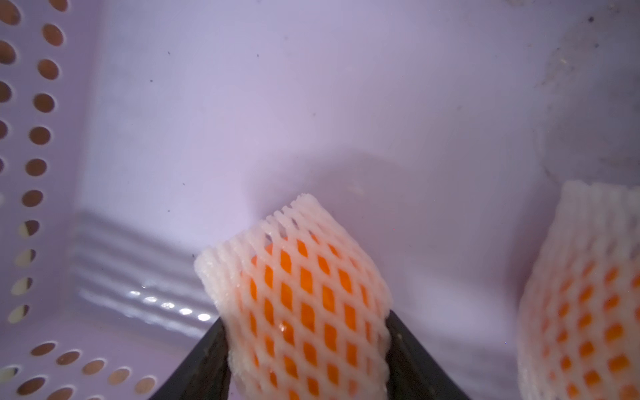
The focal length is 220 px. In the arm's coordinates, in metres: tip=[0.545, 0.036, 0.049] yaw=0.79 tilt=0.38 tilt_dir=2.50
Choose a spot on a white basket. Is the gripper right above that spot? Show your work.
White basket: pixel (427, 113)
Going straight down, the gripper lands at: (310, 324)
Error right in the picture ~ 0.056 m
Error up in the picture ~ 0.087 m
Picture right, in the arm's axes = (cos(yaw), sin(yaw)) = (cos(0.79), sin(0.79)) = (0.704, 0.710)
Picture up, in the arm's axes = (-sin(yaw), cos(yaw)) = (-0.710, 0.704)
Move = error right * picture right + error up * picture up = 0.056 * (0.704, 0.710) + 0.087 * (-0.710, 0.704) = (-0.022, 0.101) m
Target = tip + move = (0.545, 0.036) + (-0.022, 0.101) = (0.523, 0.137) m
Distance to move = sqrt((-0.022)**2 + 0.101**2) = 0.103 m
Lined up (within 0.02 m)? 0.103 >= 0.02, so no
